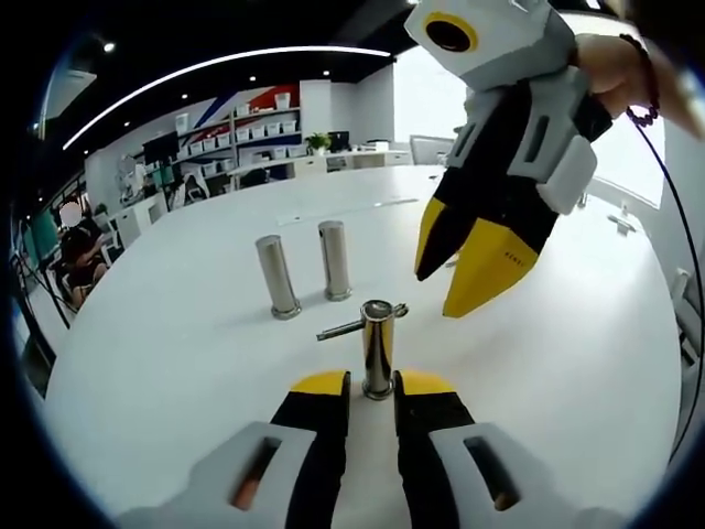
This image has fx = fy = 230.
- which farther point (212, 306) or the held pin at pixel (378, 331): Point (212, 306)
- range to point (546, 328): 14.9 cm
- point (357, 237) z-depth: 31.3 cm
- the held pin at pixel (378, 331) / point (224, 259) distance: 27.2 cm
